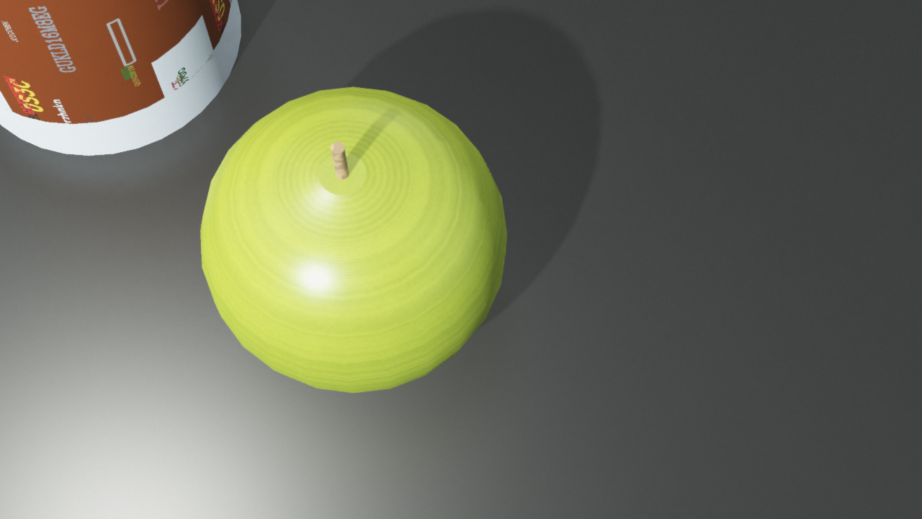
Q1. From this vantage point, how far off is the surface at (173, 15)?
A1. The depth is 31 cm.

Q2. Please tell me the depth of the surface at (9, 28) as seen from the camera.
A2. Approximately 29 cm.

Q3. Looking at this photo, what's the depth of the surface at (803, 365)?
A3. It's about 31 cm away.

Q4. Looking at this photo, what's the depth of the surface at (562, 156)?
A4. Maybe 33 cm.

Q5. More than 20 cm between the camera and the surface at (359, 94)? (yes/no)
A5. Yes

